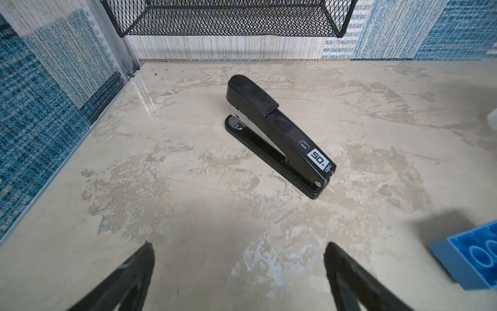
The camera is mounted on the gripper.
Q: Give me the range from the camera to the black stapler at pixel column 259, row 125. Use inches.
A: 7.5 inches
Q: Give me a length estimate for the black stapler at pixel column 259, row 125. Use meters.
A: 0.138 meters
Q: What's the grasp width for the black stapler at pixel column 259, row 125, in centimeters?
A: 5.6 centimeters
